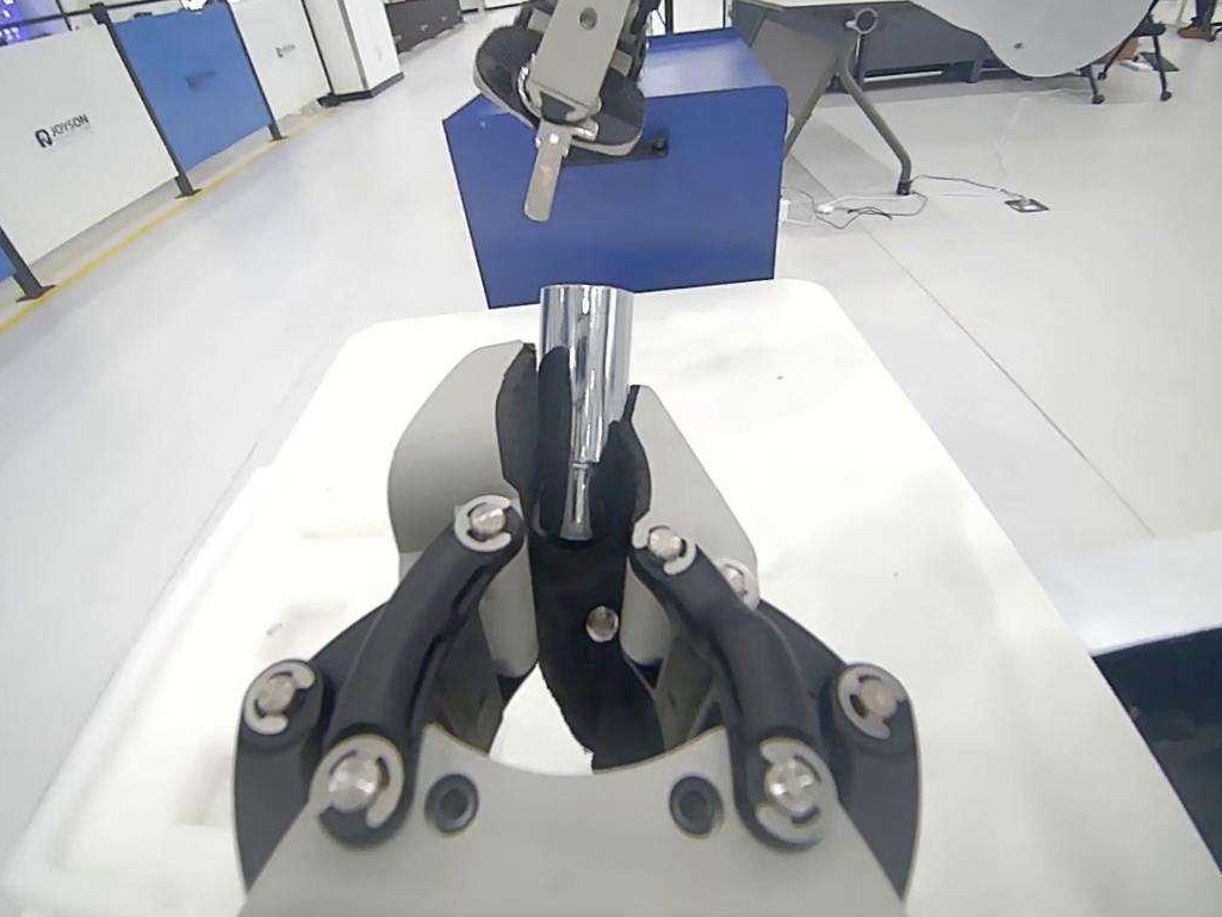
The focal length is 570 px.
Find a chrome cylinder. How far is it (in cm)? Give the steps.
Location: (585, 320)
Endpoints: (587, 285), (587, 539)
Size in the image = 539 - 285 = 254 px
Real size ≈ 5.0 cm
Depth = focal length * real size / size in the image = 570 * 5.0 / 254 = 11.2 cm
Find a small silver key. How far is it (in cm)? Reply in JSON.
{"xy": [553, 141], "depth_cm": 17.2}
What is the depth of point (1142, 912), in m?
0.21
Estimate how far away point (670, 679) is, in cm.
8.4
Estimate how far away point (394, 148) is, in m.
3.97
